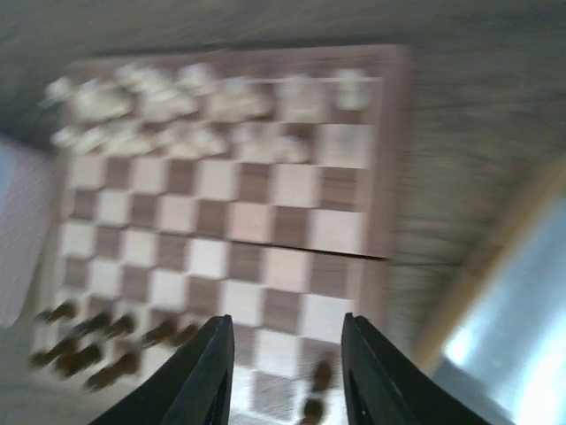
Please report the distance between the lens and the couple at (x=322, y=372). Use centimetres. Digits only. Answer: 23.0
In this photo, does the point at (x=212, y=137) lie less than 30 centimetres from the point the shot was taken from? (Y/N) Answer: Y
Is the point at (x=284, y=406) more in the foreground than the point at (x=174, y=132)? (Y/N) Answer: Y
